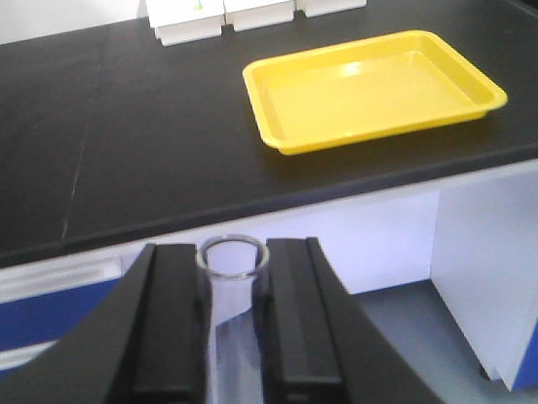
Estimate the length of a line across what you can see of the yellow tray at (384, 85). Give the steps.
True size ≈ 32.2 cm
Opposite edges: (254, 111), (476, 68)
Apparent size = √((476 - 254)² + (111 - 68)²) = 226 px
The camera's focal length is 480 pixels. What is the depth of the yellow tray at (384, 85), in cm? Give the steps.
Distance from the camera = focal length × true size / apparent size = 480 × 32.2 / 226 = 68.4 cm
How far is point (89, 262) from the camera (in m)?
0.616
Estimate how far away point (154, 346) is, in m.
0.085
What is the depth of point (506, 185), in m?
0.852
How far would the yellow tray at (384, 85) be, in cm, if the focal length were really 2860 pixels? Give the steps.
Distance from the camera = focal length × true size / apparent size = 2860 × 32.2 / 226 = 407.5 cm
